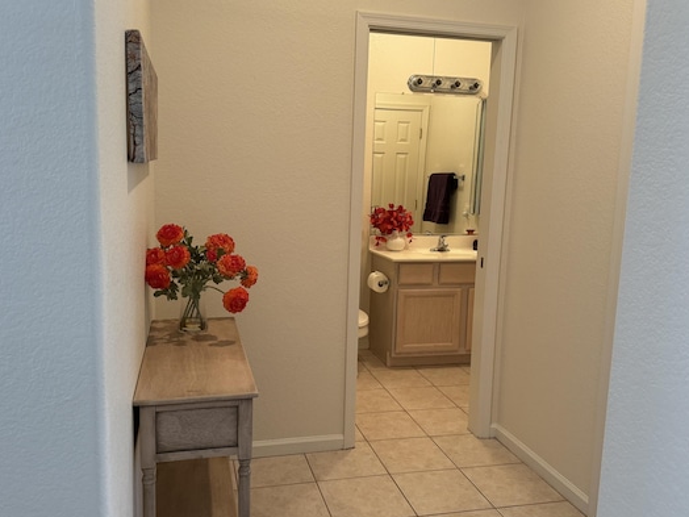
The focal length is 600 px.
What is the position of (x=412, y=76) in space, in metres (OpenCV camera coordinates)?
(0.50, -1.34, 4.48)

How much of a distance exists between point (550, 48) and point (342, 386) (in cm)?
190

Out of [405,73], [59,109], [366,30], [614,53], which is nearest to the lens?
[59,109]

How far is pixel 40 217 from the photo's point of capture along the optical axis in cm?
106

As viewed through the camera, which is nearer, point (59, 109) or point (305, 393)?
point (59, 109)

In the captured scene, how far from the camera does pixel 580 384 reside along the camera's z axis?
262 centimetres

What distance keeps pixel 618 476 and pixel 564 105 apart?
189 centimetres

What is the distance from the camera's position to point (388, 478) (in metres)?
2.81

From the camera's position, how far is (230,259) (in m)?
2.23

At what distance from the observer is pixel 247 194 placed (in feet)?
9.23

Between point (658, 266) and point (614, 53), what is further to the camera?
point (614, 53)

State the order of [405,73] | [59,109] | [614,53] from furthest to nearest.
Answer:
1. [405,73]
2. [614,53]
3. [59,109]

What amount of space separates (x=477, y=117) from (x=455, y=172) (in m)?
0.45

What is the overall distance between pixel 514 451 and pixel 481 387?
355mm

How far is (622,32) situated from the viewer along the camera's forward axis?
2.36m

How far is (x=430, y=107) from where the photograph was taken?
4.70 metres

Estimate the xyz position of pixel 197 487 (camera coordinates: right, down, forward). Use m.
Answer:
(-0.58, 0.91, 2.40)

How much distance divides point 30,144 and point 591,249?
85.8 inches

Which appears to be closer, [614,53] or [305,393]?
[614,53]

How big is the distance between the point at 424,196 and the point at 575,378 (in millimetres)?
2409

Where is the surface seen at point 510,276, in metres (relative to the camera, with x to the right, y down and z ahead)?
(0.85, 0.09, 3.13)

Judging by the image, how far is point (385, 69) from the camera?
4559 millimetres

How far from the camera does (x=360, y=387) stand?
4.00 meters
